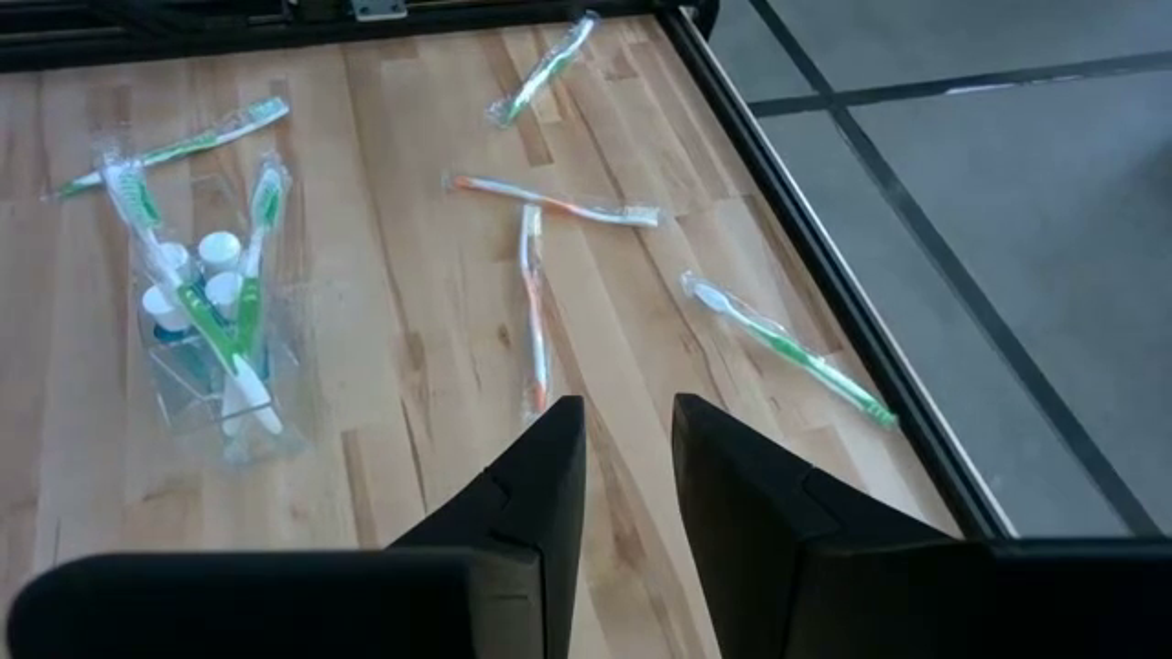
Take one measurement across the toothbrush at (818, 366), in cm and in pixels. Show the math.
Actual size ≈ 20.0 cm
Opposite edges: (682, 275), (896, 419)
Size in pixels = √((896 - 682)² + (419 - 275)²) = 258 px
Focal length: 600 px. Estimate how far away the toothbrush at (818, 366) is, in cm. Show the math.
Distance = focal length × actual size / size in pixels = 600 × 20.0 / 258 = 46.5 cm
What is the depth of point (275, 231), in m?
0.48
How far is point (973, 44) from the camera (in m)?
2.26
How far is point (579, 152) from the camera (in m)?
0.56
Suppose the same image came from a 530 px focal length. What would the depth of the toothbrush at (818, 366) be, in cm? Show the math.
Distance = focal length × actual size / size in pixels = 530 × 20.0 / 258 = 41.1 cm
